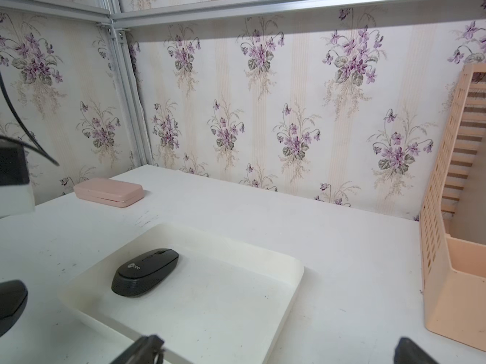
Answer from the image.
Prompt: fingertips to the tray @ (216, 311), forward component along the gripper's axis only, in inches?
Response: 6.7 in.

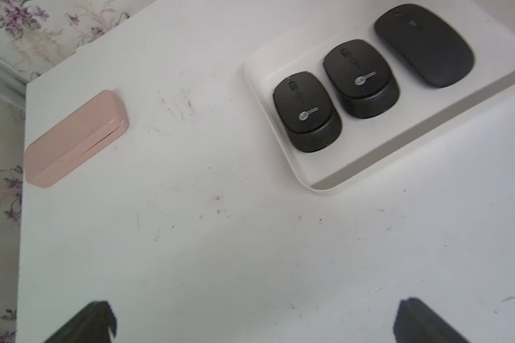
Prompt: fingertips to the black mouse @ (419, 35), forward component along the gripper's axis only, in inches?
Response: 10.6 in.

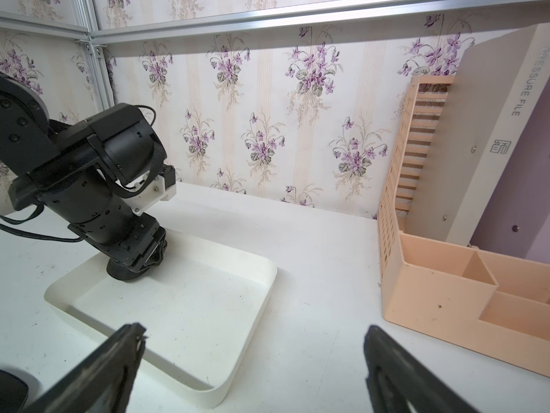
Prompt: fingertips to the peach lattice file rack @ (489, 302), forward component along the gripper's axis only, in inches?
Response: 4.4 in.

